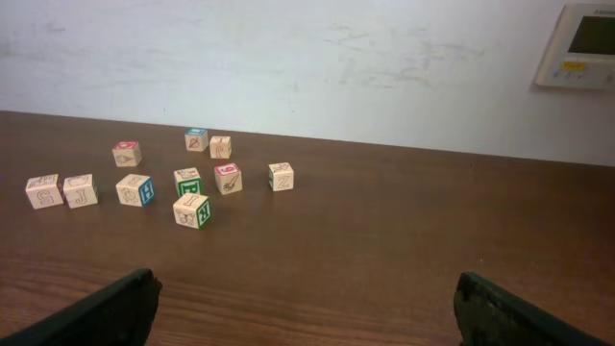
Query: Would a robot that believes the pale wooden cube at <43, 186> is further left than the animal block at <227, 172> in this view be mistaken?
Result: no
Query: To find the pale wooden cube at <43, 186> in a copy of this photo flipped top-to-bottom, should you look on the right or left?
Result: left
